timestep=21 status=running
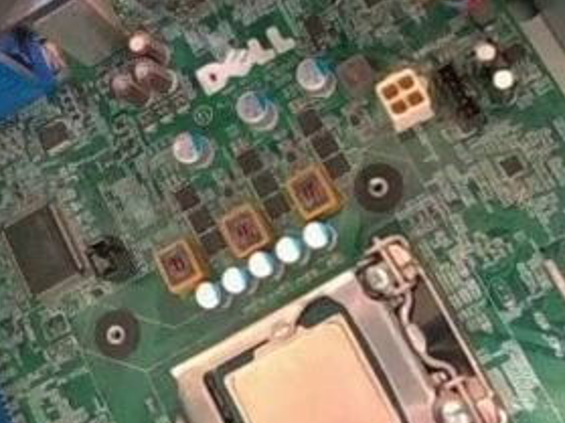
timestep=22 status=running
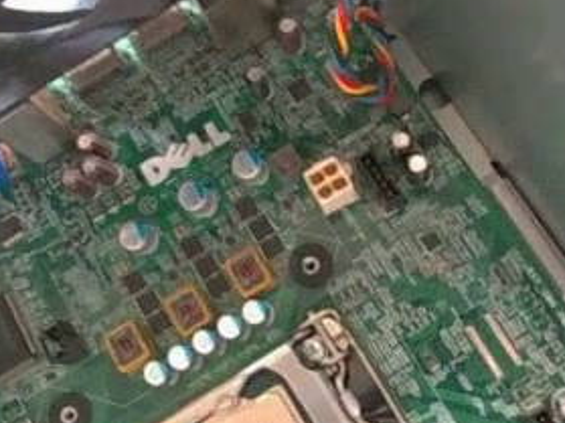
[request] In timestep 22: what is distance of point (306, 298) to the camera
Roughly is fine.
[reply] around 217 mm
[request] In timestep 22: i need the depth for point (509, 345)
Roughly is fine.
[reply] around 206 mm
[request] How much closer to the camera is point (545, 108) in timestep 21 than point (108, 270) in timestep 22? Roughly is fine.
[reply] 32 mm
